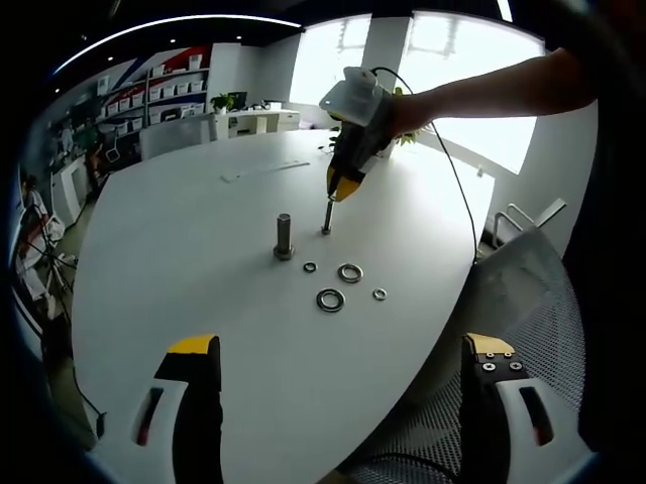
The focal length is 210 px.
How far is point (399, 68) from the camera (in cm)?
222.9
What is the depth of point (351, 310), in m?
0.258
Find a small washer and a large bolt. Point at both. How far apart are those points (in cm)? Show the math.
Small washer: at (328, 291), depth ≈ 27.5 cm
Large bolt: at (284, 249), depth ≈ 30.5 cm
Offset across the image ≈ 8.5 cm
Depth offset = 30.5 - 27.5 = 3.0 cm
Straight-line distance = √(offset across the image² + depth offset²) = √(8.5² + 3.0²) = 9.0 cm
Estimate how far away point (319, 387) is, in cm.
17.6
